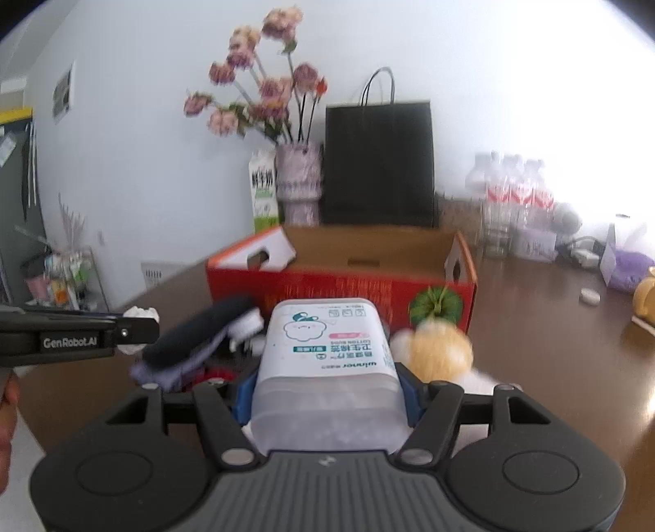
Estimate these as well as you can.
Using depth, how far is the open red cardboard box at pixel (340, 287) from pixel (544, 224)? 59.8 centimeters
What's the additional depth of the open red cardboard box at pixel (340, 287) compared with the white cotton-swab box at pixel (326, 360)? 21.0 centimeters
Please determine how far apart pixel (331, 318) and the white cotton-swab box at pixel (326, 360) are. 2.6 centimeters
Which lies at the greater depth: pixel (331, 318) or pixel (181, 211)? pixel (181, 211)
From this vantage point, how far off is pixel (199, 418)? 7.2 centimeters
